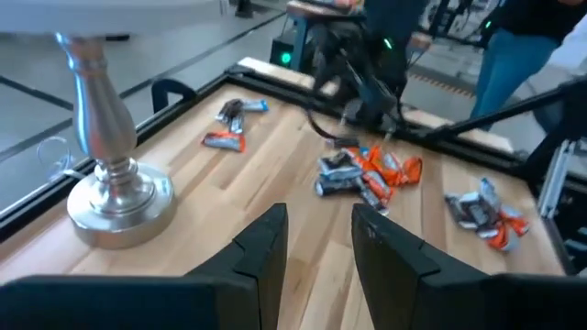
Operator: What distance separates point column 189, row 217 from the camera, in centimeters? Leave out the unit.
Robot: 42.5
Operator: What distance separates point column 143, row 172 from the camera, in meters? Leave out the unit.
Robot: 0.422
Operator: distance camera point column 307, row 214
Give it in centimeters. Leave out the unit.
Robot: 46.9
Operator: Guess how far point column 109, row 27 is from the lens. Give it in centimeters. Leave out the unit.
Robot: 17.0
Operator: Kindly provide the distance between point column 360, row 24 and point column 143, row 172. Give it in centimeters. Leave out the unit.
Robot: 36.5
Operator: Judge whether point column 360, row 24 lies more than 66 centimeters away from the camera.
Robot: nope
